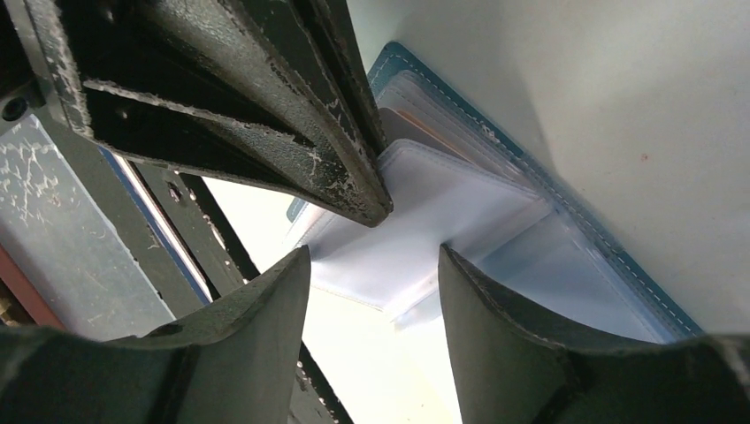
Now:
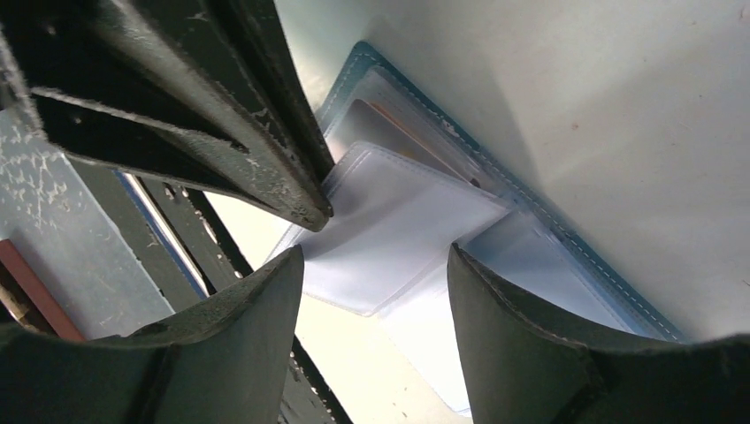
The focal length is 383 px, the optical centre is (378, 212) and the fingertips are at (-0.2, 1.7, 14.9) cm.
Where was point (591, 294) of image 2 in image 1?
[627, 308]
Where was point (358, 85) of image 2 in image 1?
[385, 90]
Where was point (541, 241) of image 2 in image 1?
[580, 254]
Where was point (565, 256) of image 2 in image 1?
[607, 273]
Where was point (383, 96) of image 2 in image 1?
[412, 103]
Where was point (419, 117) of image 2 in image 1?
[454, 123]
